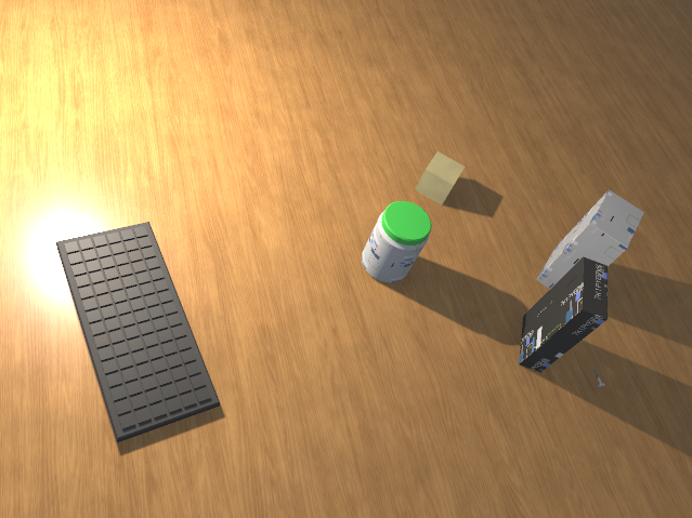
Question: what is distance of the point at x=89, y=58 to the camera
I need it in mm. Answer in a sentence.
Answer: It's about 1091 millimetres away.

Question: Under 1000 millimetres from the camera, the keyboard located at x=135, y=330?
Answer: yes

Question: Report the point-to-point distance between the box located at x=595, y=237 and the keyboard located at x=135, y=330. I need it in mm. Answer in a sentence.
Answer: I get 676 millimetres.

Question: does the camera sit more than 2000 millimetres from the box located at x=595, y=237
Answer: no

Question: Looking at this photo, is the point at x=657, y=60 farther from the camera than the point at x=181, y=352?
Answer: yes

